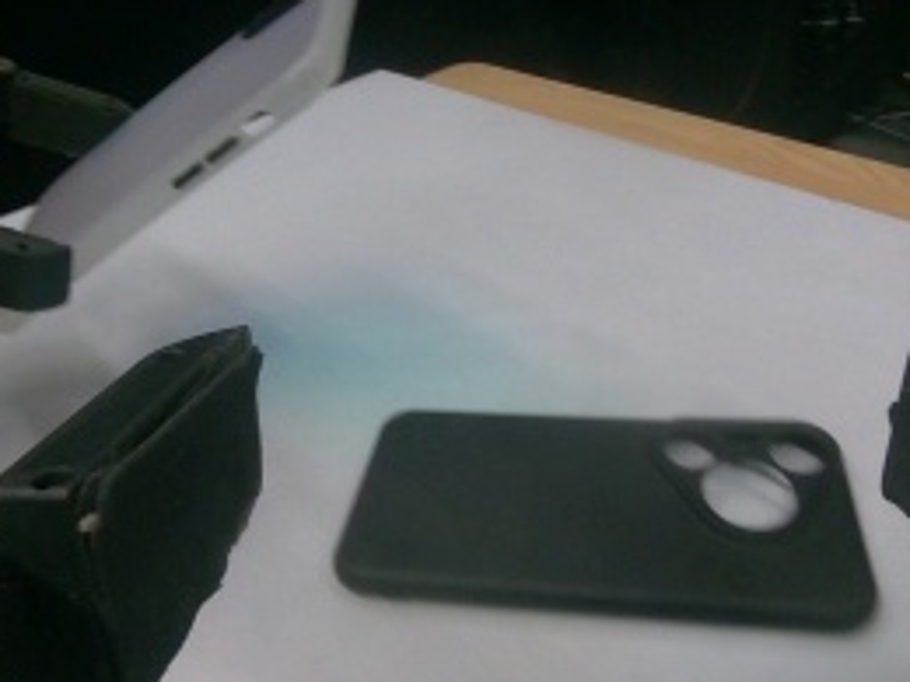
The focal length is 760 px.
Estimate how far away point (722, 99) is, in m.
1.529
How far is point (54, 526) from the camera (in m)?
0.060
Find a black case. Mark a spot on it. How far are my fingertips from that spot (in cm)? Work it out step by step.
Where the fingertips would meet: pixel (555, 371), depth: about 11.2 cm
Black case: pixel (607, 515), depth: about 24.4 cm
Forward = object depth - fingertip depth = 24.4 - 11.2 = 13.2 cm
Right of the fingertips: about 2.7 cm
Down from the fingertips: about 5.4 cm
Total distance = sqrt(forward^2 + right^2 + down^2) = sqrt(13.2^2 + 2.7^2 + 5.4^2) = 14.5 cm
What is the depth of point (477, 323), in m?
0.350
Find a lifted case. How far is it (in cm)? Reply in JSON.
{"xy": [194, 120], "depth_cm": 20.9}
